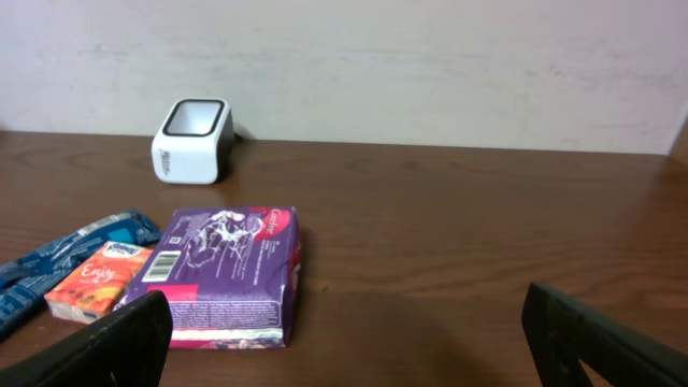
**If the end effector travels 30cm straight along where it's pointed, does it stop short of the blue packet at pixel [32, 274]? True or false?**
false

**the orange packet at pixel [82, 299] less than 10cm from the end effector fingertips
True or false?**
false

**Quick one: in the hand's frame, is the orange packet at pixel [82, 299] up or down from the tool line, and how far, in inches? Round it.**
down 5

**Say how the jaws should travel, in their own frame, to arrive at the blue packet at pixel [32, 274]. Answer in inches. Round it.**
left 10, then down 5, then forward 6

